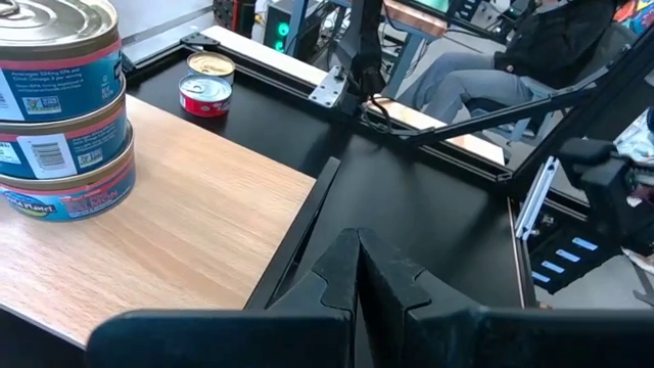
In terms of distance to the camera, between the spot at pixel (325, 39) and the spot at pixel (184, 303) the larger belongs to the spot at pixel (325, 39).
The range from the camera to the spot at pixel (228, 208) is 26 centimetres.
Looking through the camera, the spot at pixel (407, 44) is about 164 centimetres away.
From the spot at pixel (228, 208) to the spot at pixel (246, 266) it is 5 centimetres.
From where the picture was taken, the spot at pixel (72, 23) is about 17 centimetres away.
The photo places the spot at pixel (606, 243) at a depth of 63 centimetres.
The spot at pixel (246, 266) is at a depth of 23 centimetres.
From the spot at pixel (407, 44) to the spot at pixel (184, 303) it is 170 centimetres.
